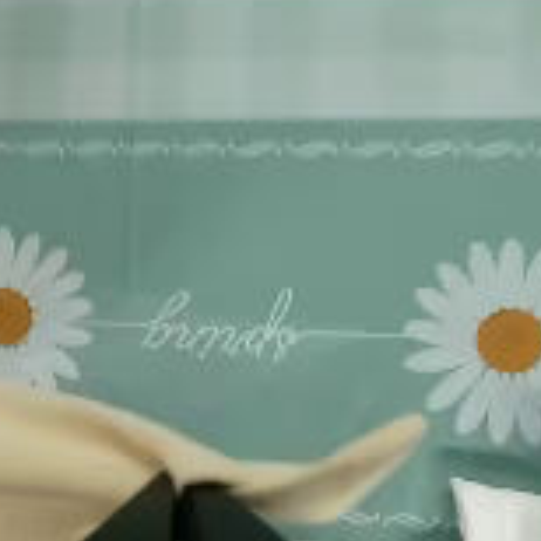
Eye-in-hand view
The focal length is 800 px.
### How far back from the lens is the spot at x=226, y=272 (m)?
0.519 meters

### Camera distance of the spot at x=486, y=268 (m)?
0.508 meters

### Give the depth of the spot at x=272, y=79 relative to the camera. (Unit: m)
0.525 meters

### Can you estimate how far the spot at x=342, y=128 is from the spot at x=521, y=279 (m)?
0.142 meters

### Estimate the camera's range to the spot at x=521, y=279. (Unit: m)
0.506 meters

